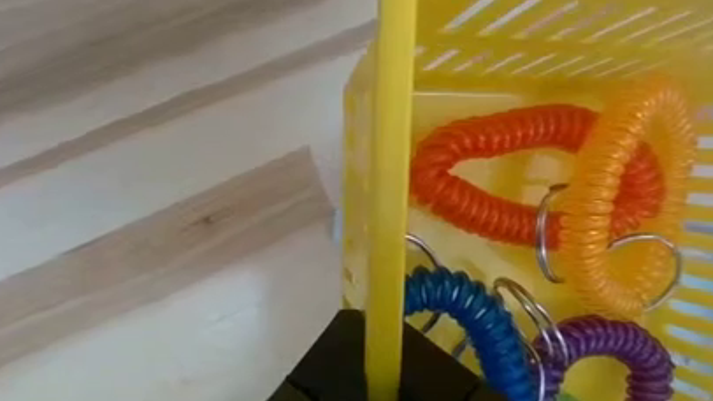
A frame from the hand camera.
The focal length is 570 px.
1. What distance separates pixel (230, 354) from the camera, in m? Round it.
That's 0.28 m.
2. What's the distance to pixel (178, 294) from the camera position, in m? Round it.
About 0.27 m.
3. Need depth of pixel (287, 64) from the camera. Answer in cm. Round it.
28 cm.
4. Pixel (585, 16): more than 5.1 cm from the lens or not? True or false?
True.
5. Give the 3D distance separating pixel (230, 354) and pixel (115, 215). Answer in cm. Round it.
Around 9 cm, point to point.
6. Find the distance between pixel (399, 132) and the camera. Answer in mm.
Pixel (399, 132) sits about 73 mm away.
